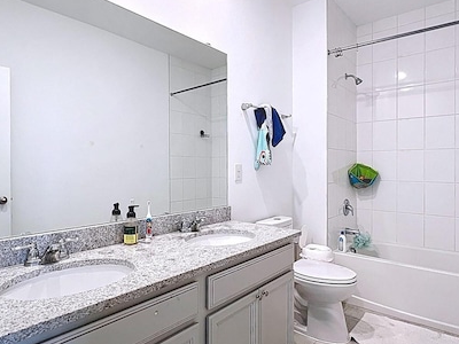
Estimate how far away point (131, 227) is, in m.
1.43
